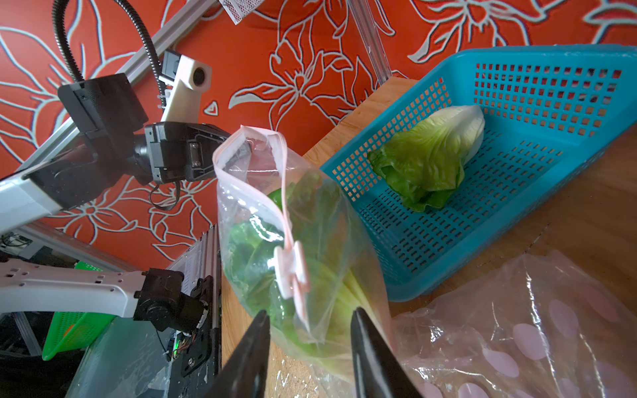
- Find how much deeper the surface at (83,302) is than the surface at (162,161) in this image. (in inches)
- 4.3 inches.
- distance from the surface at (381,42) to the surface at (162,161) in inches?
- About 26.4 inches, straight-line.
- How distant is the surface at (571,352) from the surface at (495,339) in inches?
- Looks like 2.1 inches.
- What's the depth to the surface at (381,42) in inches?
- That's 26.0 inches.
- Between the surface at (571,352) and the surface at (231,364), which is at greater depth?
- My answer is the surface at (571,352).
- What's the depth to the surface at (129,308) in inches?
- Roughly 15.9 inches from the viewpoint.
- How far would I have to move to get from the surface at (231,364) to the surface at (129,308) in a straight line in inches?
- Close to 18.9 inches.
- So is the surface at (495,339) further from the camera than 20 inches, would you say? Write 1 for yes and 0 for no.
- 0
